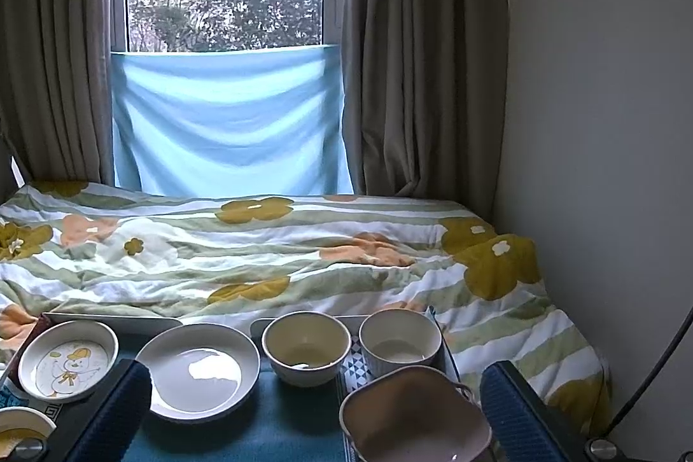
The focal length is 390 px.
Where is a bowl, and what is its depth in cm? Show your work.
Position in the image: (307, 348)
Edge pixels: (263, 349), (350, 349)
Apparent size = 350 - 263 = 87 px
Actual size ≈ 11.5 cm
Depth = focal length * actual size / apparent size = 390 * 11.5 / 87 = 51.6 cm
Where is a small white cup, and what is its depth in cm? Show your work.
Position in the image: (396, 340)
Edge pixels: (362, 348), (439, 329)
Apparent size = sqrt((439 - 362)^2 + (348 - 329)^2) = 79 px
Actual size ≈ 11.2 cm
Depth = focal length * actual size / apparent size = 390 * 11.2 / 79 = 55.3 cm
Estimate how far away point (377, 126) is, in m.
1.492
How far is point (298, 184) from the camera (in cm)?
171.1
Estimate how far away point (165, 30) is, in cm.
136.8
